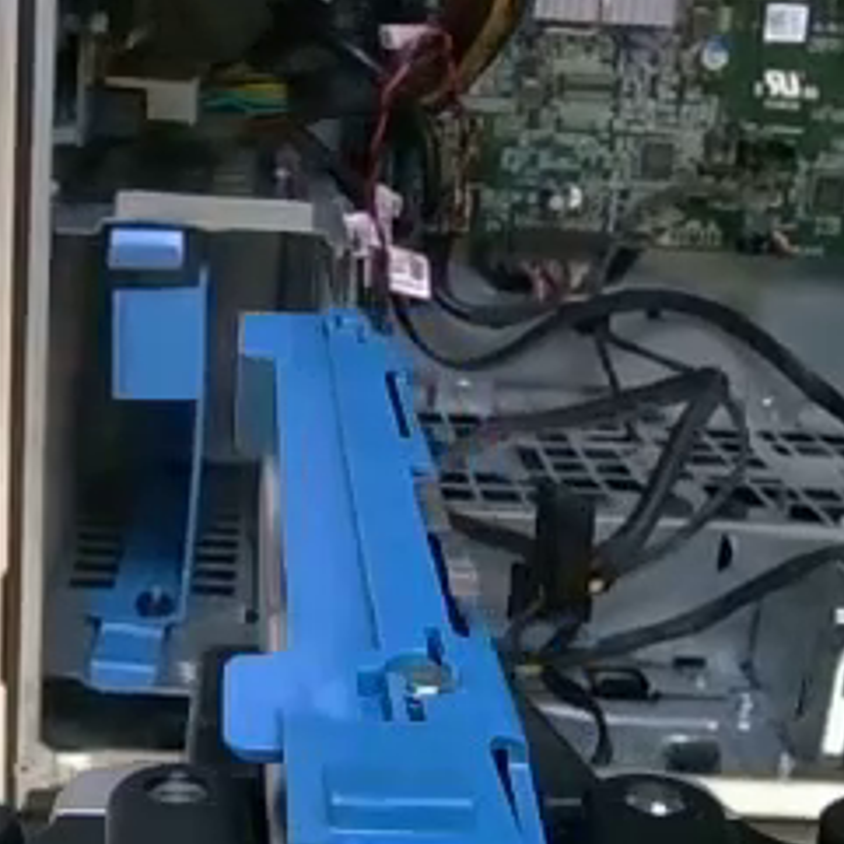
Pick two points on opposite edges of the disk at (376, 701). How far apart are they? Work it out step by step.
Physical size ≈ 2.5 cm
Endpoints: (221, 738), (501, 672)
Apparent size = √((501 - 221)² + (738 - 672)²) = 288 px
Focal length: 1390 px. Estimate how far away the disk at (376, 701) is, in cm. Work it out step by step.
Distance from the camera = focal length · physical size / apparent size = 1390 · 2.5 / 288 = 12.1 cm
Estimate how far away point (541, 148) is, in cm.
45.9
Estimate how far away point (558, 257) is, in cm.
46.5
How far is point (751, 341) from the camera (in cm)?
48.0
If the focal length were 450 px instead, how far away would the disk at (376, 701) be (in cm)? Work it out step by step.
Distance from the camera = focal length · physical size / apparent size = 450 · 2.5 / 288 = 3.9 cm
